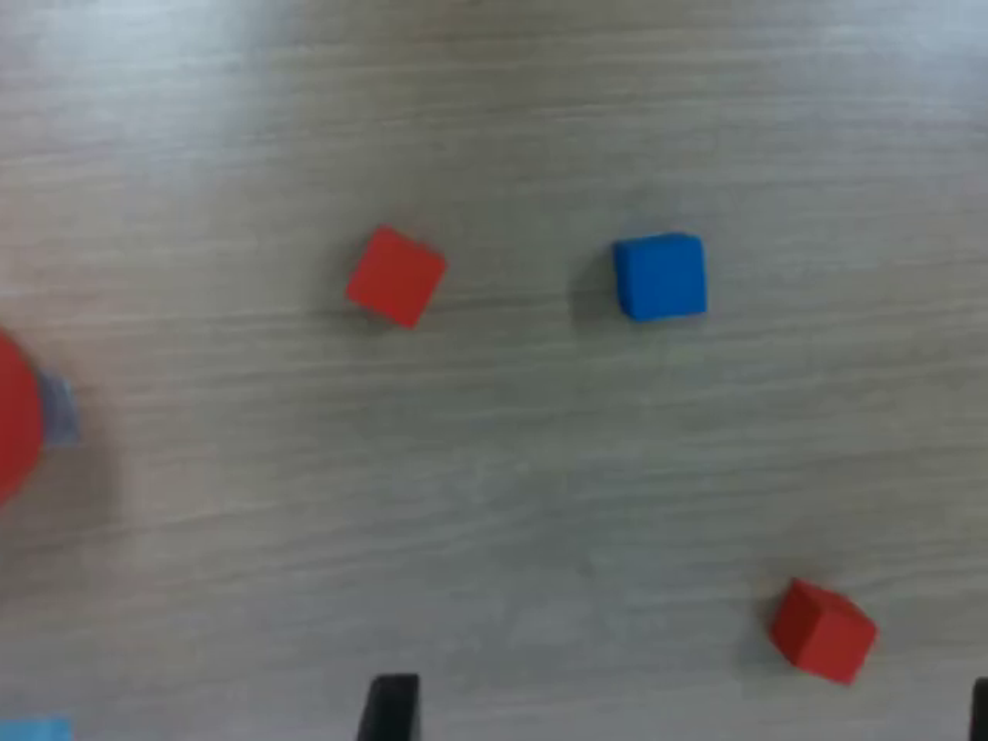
Operator: Moving a pointer leftward across the image, is the red cube at pixel column 397, row 277 reached after the blue cube at pixel column 663, row 277?
Robot: yes
Operator: Trimming the picture from its right side, which would disappear sooner: the blue cube at pixel column 663, row 277 or the red cube at pixel column 397, row 277?
Robot: the blue cube
